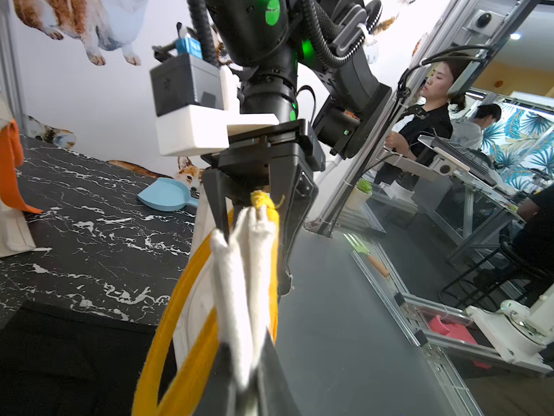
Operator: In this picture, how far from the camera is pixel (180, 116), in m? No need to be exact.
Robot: Approx. 0.11 m
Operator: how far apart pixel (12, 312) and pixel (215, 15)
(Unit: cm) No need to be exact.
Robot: Approx. 49 cm
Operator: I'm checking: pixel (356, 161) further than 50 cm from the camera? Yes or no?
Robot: Yes
